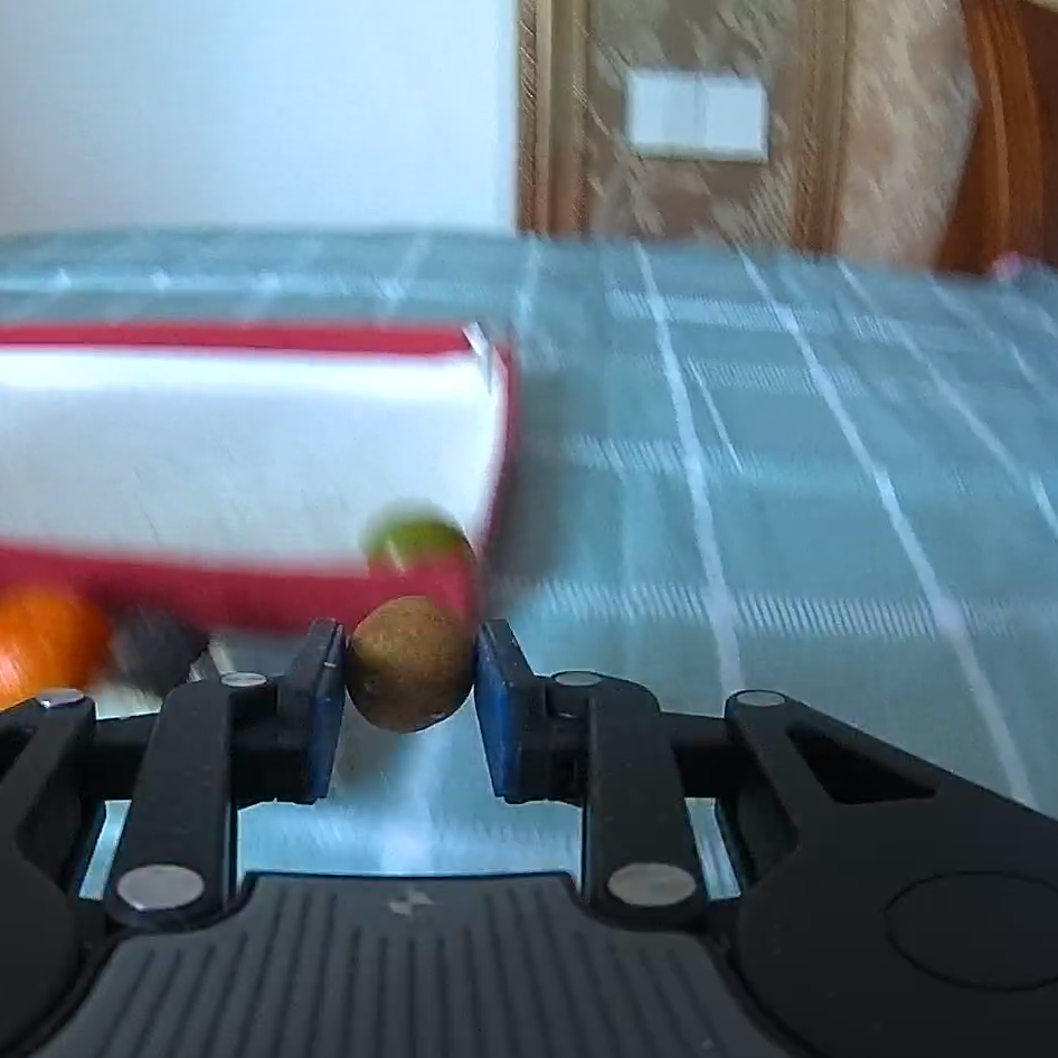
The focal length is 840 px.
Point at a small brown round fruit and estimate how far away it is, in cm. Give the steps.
Location: (406, 652)
Endpoints: (408, 596), (408, 731)
Apparent size = 731 - 596 = 135 px
True size ≈ 2.1 cm
Distance = focal length * true size / apparent size = 840 * 2.1 / 135 = 13.1 cm
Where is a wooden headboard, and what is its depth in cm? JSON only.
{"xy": [1052, 162], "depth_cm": 84.8}
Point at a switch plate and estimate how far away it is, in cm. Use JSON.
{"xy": [680, 112], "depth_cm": 87.0}
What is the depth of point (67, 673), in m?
0.213
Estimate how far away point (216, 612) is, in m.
0.254
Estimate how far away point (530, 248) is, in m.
0.670
